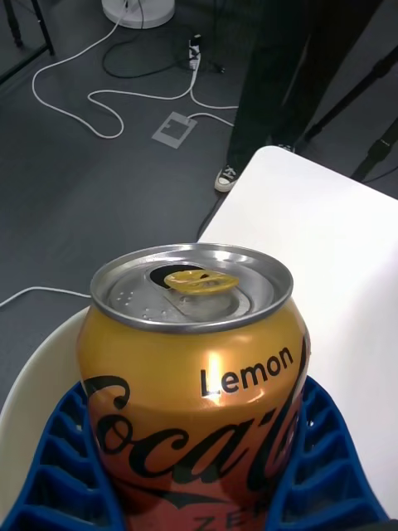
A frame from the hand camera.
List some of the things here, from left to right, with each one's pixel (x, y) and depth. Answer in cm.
1. white cable: [14, 296], 125.6 cm
2. white round base: [157, 12], 203.4 cm
3. white power strip: [194, 44], 195.7 cm
4. black cable: [211, 65], 193.1 cm
5. black cable: [216, 205], 150.0 cm
6. black sneaker: [227, 177], 147.3 cm
7. black tripod: [379, 151], 94.5 cm

